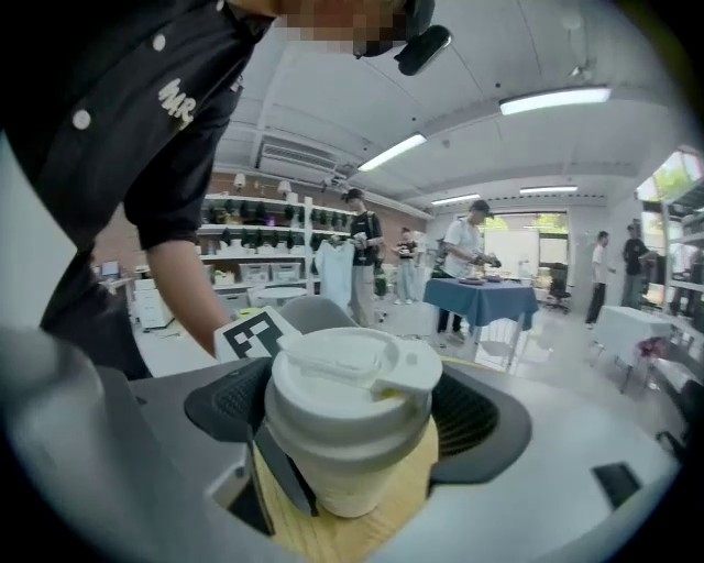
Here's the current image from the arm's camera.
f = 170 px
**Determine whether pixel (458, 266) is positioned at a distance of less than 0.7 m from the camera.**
No.

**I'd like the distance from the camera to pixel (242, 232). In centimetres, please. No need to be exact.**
Approximately 216 cm.

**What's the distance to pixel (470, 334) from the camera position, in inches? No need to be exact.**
Approximately 40 in.

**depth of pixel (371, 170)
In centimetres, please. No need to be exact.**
Approximately 318 cm.

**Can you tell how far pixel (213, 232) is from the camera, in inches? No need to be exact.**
Approximately 82 in.

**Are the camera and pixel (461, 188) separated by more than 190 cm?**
Yes.

